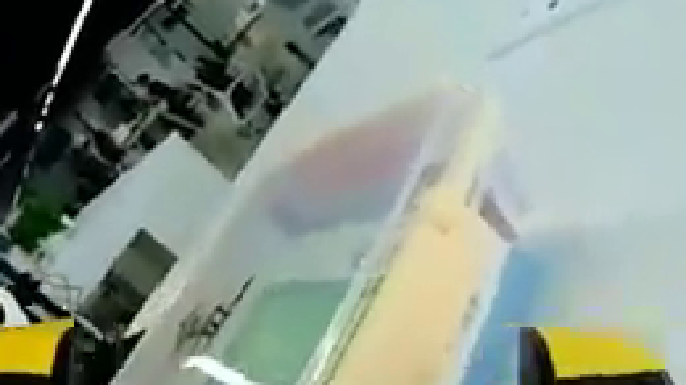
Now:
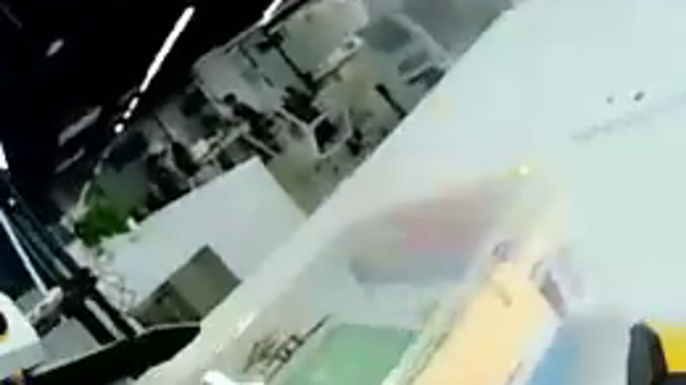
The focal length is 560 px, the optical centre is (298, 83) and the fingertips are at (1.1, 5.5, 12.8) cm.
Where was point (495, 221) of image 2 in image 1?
[418, 144]
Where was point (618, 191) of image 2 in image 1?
[547, 100]
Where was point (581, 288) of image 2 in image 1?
[529, 204]
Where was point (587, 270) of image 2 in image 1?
[530, 183]
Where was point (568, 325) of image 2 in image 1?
[522, 246]
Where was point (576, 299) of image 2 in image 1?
[525, 216]
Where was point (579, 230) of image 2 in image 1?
[508, 139]
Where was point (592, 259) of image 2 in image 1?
[530, 175]
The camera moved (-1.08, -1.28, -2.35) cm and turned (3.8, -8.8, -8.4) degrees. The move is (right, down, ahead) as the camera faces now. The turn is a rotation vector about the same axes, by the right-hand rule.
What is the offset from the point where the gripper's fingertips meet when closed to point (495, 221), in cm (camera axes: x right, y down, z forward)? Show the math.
In image 1: (418, 144)
Lens distortion: too large to triangulate
Depth by eye ≈ 23.6 cm
Right of the camera ≈ 8.9 cm
Down from the camera ≈ 6.2 cm
Offset = (right, down, depth) − fingertips = (8.9, 6.2, 23.6) − (1.1, 5.5, 12.8) = (7.8, 0.7, 10.8) cm
Would closing now pinch that exact spot? no
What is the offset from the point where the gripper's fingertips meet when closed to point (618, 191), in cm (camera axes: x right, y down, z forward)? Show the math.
In image 1: (547, 100)
Lens distortion: too large to triangulate
Depth by eye ≈ 30.2 cm
Right of the camera ≈ 19.9 cm
Down from the camera ≈ 6.7 cm
Offset = (right, down, depth) − fingertips = (19.9, 6.7, 30.2) − (1.1, 5.5, 12.8) = (18.8, 1.2, 17.4) cm
Would closing now pinch that exact spot? no
